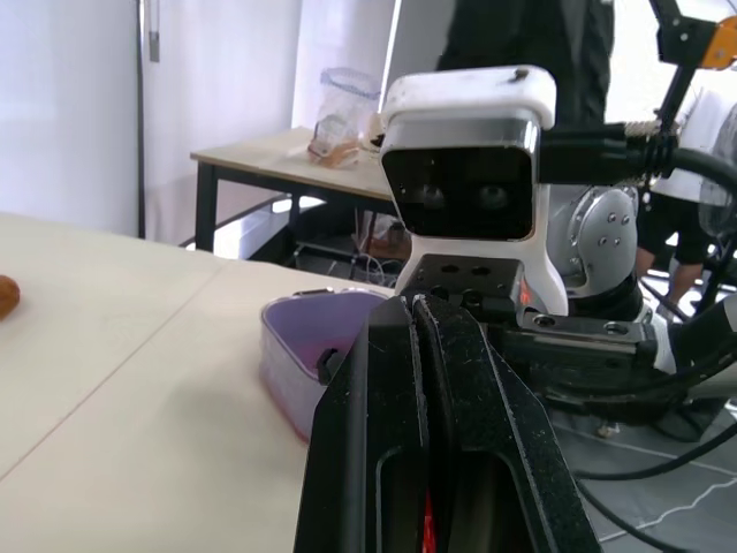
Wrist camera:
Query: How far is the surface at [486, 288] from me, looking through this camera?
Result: 14.5 cm
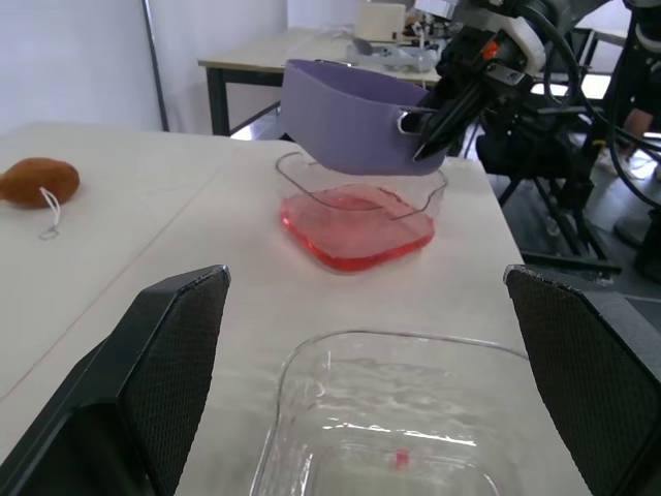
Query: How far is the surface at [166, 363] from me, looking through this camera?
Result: 6.6 cm
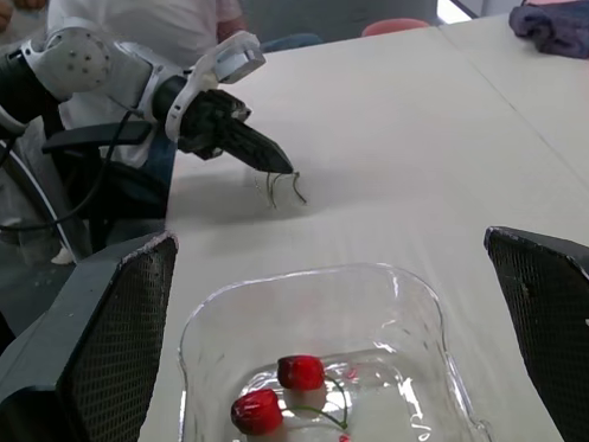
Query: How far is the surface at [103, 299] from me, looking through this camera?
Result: 6.8 cm
